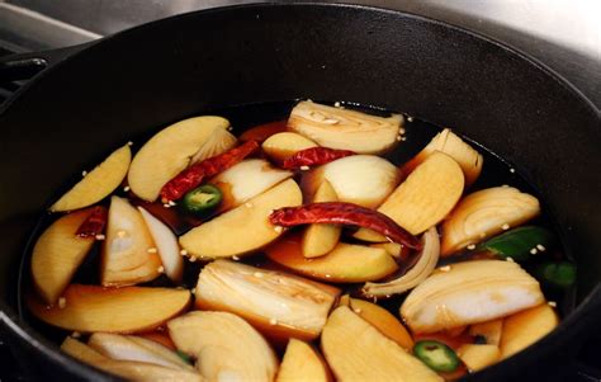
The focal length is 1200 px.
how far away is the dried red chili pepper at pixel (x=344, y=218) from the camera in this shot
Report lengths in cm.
56.6
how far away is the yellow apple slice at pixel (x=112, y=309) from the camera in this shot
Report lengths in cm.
54.0
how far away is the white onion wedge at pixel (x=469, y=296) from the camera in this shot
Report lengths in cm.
53.6
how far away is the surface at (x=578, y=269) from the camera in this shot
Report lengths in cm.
55.8
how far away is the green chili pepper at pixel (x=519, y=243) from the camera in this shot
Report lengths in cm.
56.5
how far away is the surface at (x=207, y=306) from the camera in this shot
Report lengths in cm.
54.1
